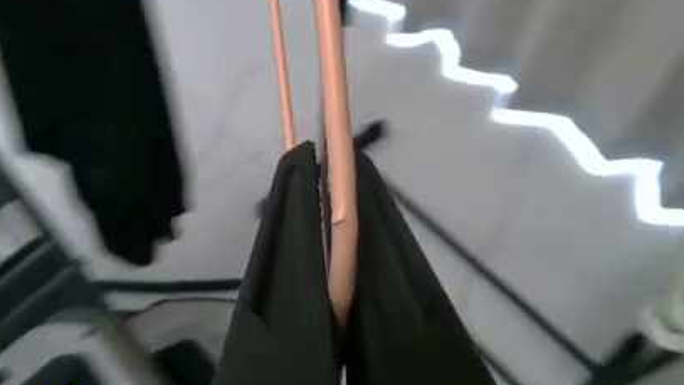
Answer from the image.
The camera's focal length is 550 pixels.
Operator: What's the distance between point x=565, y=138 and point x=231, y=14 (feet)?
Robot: about 3.3 feet
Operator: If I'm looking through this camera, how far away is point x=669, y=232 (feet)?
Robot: about 4.3 feet
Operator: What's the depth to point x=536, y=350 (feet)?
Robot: about 3.8 feet
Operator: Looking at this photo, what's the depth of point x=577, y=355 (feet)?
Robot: about 3.8 feet
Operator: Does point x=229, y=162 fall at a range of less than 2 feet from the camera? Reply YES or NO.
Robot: NO
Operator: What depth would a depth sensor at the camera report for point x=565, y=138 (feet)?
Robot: about 4.7 feet
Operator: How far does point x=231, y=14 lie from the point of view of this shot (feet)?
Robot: about 5.4 feet
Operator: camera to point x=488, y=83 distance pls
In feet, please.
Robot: about 5.0 feet
